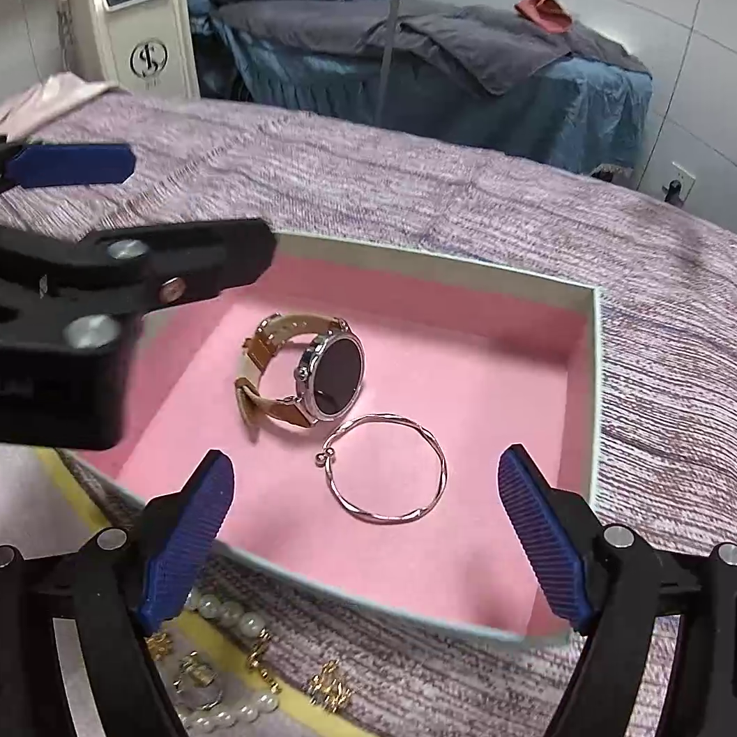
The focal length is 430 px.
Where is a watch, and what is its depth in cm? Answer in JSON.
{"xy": [330, 368], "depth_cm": 18.1}
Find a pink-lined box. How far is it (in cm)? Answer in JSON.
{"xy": [590, 399], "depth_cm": 14.1}
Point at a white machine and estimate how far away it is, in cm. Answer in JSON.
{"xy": [139, 9], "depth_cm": 88.4}
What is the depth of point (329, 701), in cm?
11.2
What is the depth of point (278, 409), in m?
0.179
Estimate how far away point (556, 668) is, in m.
0.112
